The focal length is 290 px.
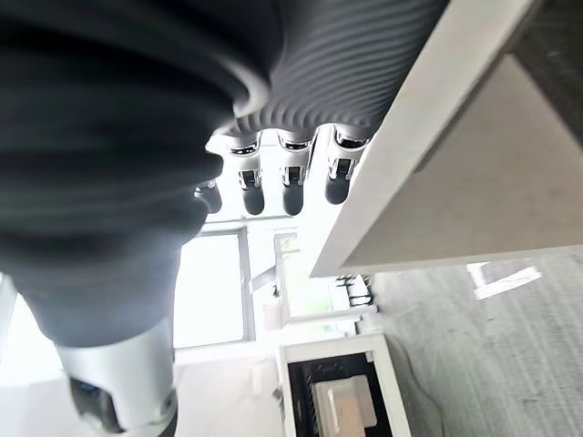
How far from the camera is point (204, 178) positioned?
0.07 metres

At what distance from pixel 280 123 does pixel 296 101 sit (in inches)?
0.45

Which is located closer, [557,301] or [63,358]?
[63,358]

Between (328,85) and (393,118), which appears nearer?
(328,85)

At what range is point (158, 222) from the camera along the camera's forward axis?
6.2 centimetres

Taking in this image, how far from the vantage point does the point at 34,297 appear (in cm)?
6.0

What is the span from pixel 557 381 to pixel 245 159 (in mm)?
1201

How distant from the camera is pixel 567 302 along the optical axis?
0.81 metres

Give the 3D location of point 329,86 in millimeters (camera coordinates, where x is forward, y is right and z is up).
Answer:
(76, 14, 38)

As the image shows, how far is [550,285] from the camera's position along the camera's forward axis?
0.86 meters

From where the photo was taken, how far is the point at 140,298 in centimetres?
6.4

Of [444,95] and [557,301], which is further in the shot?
[557,301]

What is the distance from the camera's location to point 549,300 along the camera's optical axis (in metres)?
0.87

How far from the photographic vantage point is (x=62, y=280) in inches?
2.29

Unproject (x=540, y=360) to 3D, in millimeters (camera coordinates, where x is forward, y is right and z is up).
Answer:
(895, 829, -403)

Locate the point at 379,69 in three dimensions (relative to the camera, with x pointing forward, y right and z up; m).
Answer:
(0.073, 0.026, 0.041)

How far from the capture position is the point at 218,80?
0.06 metres

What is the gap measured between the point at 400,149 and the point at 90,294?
150 mm

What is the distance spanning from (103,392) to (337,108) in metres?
0.10

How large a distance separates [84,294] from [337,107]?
0.08 metres

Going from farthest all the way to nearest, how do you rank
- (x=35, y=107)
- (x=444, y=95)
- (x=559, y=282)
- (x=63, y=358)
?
(x=559, y=282), (x=444, y=95), (x=63, y=358), (x=35, y=107)

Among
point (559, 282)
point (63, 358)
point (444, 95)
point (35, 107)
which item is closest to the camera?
point (35, 107)

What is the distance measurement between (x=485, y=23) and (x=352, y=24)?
3.7 centimetres
